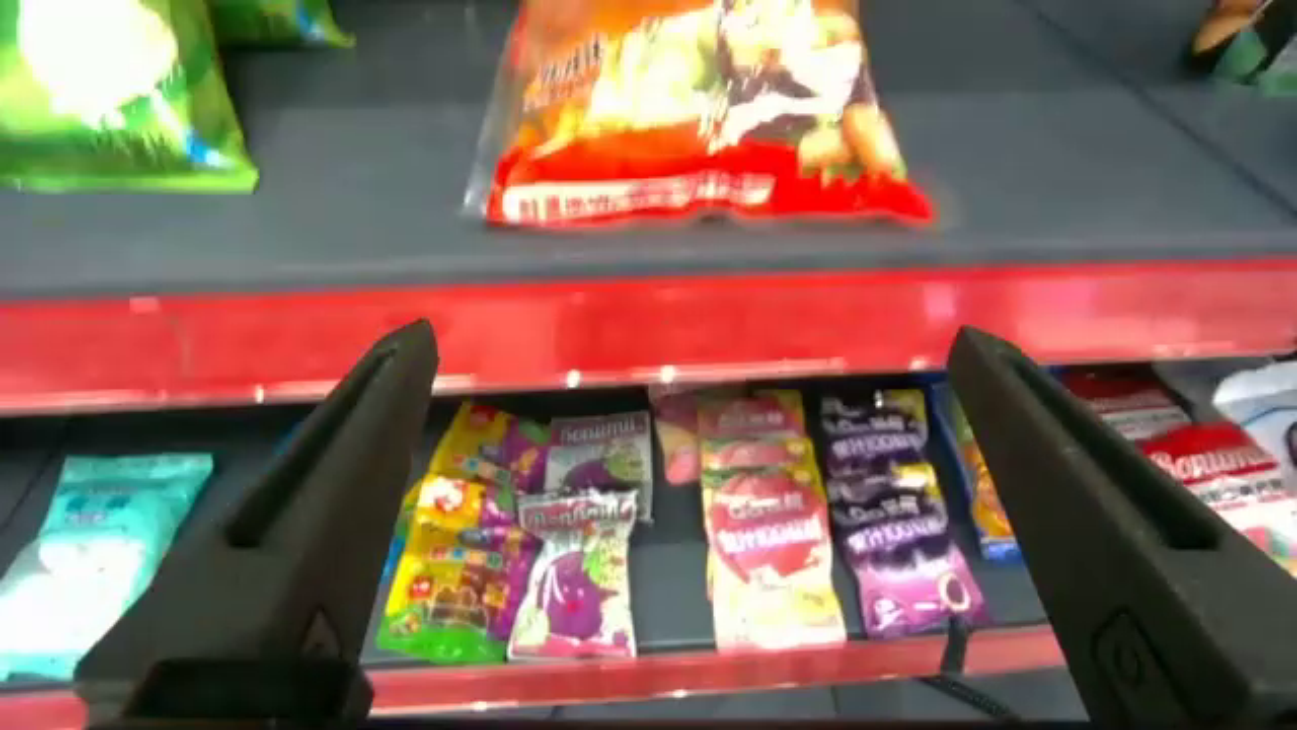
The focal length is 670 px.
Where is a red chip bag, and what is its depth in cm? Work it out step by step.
Position in the image: (700, 102)
Edge pixels: (489, 114), (884, 114)
Span in the image = 884 − 489 = 395 px
True span ≈ 15.7 cm
Distance = focal length × true span ÷ span in the image = 670 × 15.7 ÷ 395 = 26.6 cm
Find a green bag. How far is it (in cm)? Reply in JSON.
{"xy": [112, 92], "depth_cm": 26.4}
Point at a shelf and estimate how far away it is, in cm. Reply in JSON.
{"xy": [185, 325], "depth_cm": 24.2}
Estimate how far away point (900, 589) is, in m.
0.579
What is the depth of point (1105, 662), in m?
0.082
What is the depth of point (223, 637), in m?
0.065
